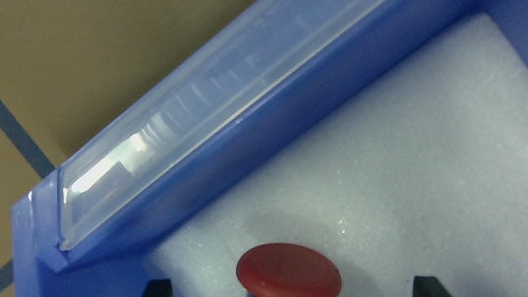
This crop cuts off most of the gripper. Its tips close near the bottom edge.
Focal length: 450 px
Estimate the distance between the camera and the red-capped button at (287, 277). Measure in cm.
Roughly 16 centimetres from the viewpoint.
